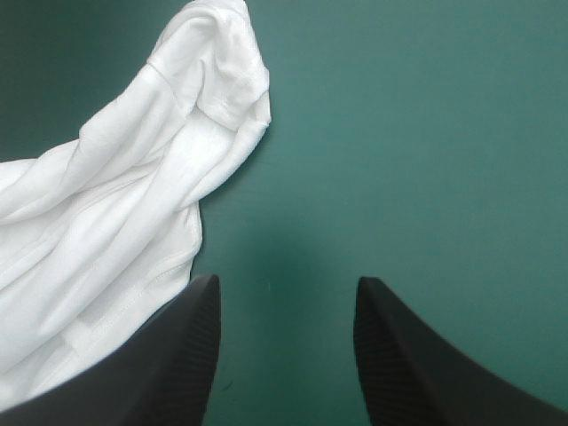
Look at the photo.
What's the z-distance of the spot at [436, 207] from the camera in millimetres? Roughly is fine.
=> 322
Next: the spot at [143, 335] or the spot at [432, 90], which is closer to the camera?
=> spot at [143, 335]
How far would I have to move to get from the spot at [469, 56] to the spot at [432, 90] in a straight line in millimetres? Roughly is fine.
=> 39
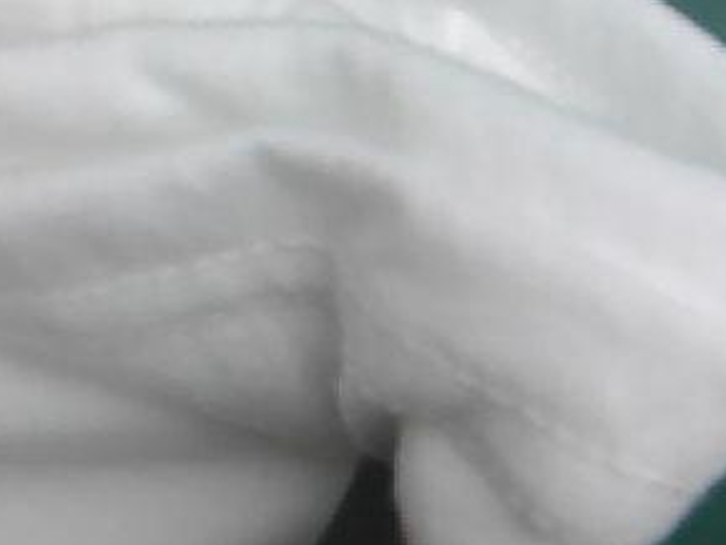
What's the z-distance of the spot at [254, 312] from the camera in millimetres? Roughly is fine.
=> 123
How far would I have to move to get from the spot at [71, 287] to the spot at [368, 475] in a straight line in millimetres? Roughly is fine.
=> 36
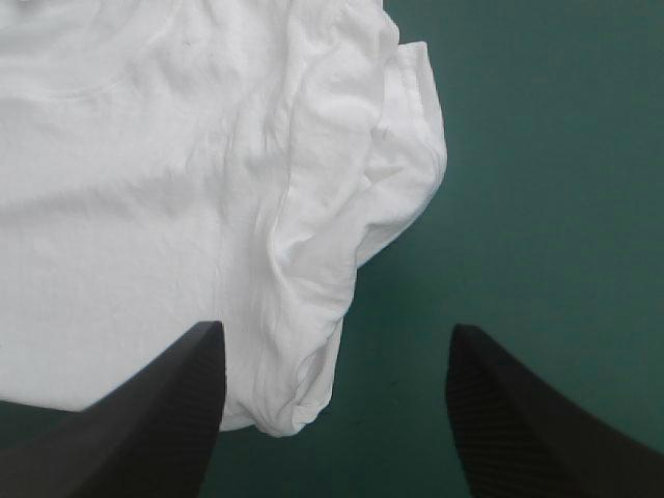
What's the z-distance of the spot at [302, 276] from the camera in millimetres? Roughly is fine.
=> 288
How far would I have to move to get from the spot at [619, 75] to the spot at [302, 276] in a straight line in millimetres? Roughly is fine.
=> 216
